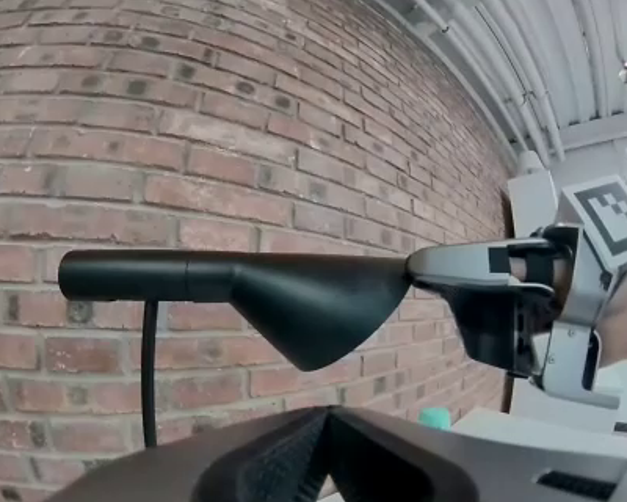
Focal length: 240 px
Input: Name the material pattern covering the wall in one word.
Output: Brick
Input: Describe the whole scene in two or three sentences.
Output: A matte black object with a tubular end, a flared cone-like part and a hanging cord is in front of a reddish brick wall. On the right, a silver and black gripper-like device touches its end, with part of an arm visible behind it. Dark gripper parts fill the bottom edge, and a white ceiling with exposed pipes is at the upper right.
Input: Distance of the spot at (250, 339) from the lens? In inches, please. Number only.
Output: 13.7
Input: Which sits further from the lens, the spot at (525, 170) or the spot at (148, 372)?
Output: spot at (525, 170)
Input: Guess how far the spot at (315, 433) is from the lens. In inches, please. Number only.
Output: 3.1
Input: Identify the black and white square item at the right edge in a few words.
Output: A printed fiducial marker
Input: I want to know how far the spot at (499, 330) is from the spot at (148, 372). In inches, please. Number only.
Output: 12.0
